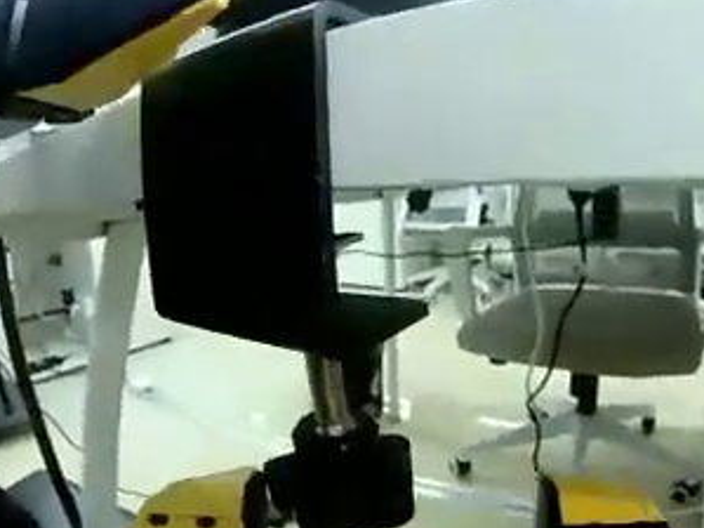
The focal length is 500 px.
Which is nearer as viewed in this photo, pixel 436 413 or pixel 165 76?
pixel 165 76

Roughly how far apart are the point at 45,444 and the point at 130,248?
55.8cm

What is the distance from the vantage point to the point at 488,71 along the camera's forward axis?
5.6 centimetres

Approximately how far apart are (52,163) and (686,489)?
1220 millimetres

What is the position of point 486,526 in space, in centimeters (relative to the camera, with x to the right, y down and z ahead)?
(26.3, 55.0, 90.2)

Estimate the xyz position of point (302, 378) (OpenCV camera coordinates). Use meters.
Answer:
(-0.193, 0.436, 1.863)

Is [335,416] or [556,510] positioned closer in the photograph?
[556,510]

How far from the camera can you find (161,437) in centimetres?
144.3

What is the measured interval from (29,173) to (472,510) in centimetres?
106.0

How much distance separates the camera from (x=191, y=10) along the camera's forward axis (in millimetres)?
68

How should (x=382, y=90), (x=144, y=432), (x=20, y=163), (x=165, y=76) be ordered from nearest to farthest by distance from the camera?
(x=382, y=90) → (x=165, y=76) → (x=20, y=163) → (x=144, y=432)

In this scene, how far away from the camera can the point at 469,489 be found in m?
1.051

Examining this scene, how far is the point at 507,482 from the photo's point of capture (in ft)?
3.454

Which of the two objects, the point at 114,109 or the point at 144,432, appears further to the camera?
the point at 144,432

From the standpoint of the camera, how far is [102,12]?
0.066 meters

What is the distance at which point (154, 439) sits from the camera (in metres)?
1.418

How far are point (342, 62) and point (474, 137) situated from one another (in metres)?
0.023

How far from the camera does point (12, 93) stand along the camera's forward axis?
0.075m

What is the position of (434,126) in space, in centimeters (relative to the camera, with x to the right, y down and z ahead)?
(1.0, -1.8, 6.1)

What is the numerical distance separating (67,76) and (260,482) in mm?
90

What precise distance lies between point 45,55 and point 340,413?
0.096 meters

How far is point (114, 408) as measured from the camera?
630 millimetres

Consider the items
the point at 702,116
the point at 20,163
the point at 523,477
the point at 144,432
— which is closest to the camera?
the point at 702,116
